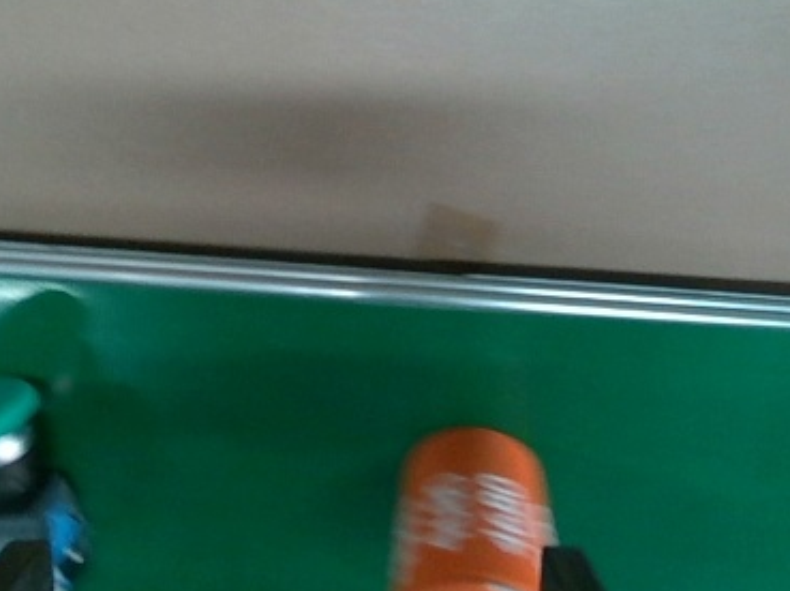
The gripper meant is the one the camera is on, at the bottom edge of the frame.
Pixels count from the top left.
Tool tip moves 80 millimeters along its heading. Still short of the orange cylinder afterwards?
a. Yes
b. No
b.
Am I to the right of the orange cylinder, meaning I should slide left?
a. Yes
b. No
b.
